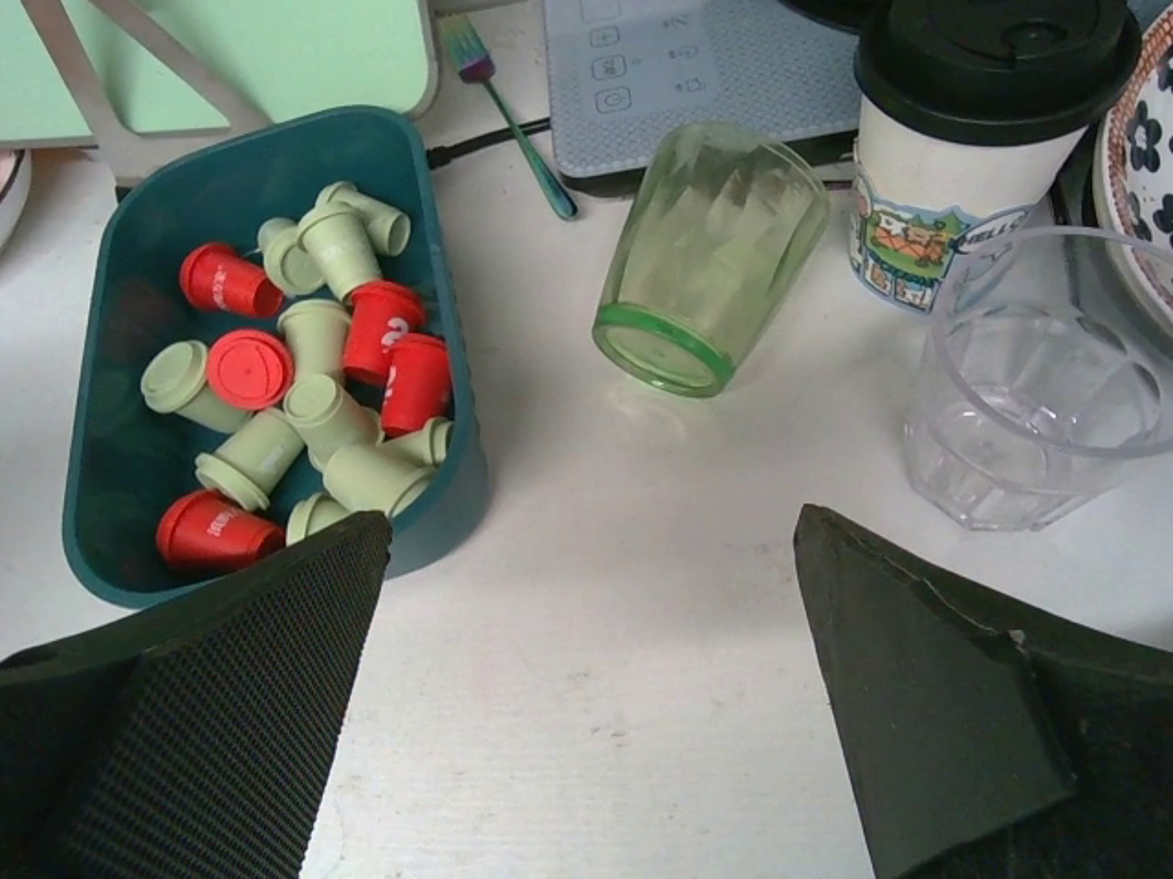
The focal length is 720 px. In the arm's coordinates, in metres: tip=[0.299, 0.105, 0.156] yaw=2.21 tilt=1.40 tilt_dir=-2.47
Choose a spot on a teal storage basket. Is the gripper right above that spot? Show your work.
Teal storage basket: at (132, 456)
Where the gripper would land: (652, 679)
Gap right in the picture ≈ -0.216 m
Gap up in the picture ≈ 0.092 m
Picture right, in the arm's axes = (cos(yaw), sin(yaw)) = (cos(2.21), sin(2.21)) = (-0.597, 0.803)
Picture up, in the arm's axes = (-sin(yaw), cos(yaw)) = (-0.803, -0.597)
Move = gap right × picture right + gap up × picture up = -0.216 × (-0.597, 0.803) + 0.092 × (-0.803, -0.597) = (0.055, -0.228) m
Target = tip + move = (0.299, 0.105) + (0.055, -0.228) = (0.354, -0.123) m
Length of the move = √(0.055² + (-0.228)²) = 0.235 m
Lined up (within 0.02 m)? 0.235 ≥ 0.02, so no
